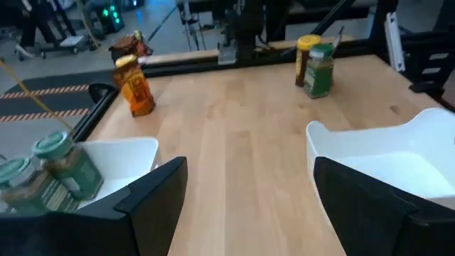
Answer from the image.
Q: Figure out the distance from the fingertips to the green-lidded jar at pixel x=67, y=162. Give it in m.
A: 0.306
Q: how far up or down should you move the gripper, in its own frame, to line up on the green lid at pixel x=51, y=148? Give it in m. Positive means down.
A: 0.068
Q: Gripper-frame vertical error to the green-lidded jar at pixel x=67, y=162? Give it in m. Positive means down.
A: 0.091
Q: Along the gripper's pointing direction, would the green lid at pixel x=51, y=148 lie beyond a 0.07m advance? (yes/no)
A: yes
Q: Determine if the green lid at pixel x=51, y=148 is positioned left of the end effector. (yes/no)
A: yes
